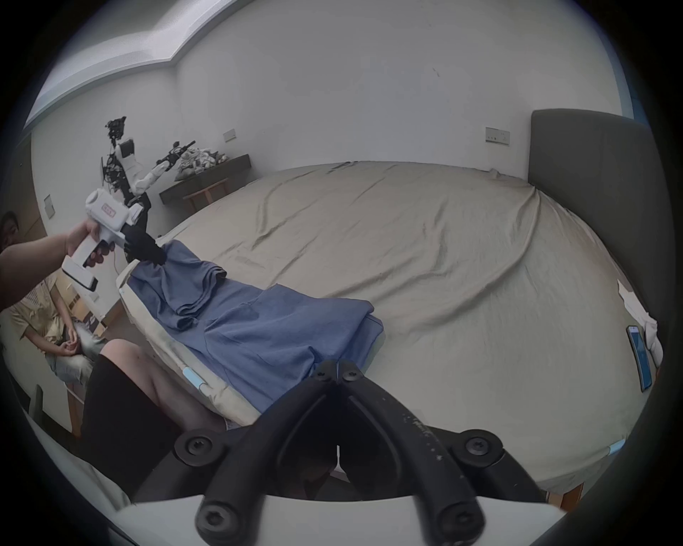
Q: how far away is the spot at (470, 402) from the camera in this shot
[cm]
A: It's roughly 16.2 cm from the lens.
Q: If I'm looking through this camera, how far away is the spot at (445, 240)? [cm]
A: Approximately 40.3 cm.
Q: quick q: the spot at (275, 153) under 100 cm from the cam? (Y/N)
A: N.
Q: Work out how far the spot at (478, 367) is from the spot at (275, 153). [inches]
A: It comes to 73.1 in.
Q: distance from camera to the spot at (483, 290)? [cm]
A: It's 27.7 cm away.
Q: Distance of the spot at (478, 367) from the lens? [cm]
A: 19.1 cm from the camera.
